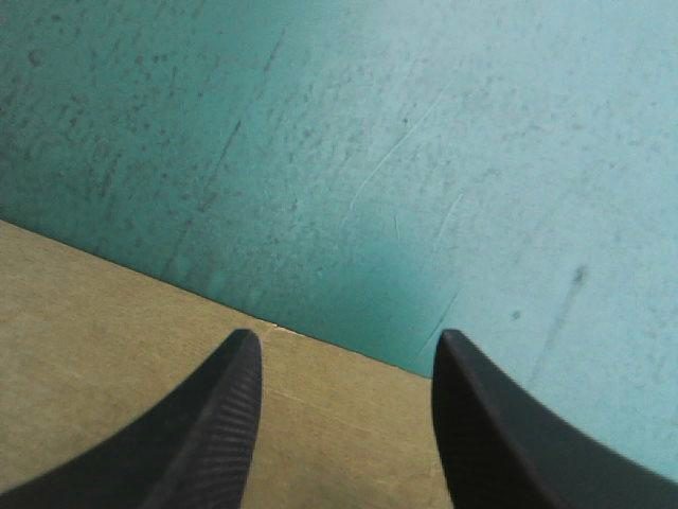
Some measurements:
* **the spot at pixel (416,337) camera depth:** 26.9 centimeters.
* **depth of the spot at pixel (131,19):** 28.1 centimeters.
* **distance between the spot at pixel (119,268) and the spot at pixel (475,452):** 22.8 centimeters.
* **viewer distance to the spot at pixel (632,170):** 26.4 centimeters.
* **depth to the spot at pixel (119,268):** 27.1 centimeters.
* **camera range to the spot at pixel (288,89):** 27.6 centimeters.
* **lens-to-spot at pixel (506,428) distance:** 7.9 centimeters.
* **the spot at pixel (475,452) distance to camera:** 9.0 centimeters.
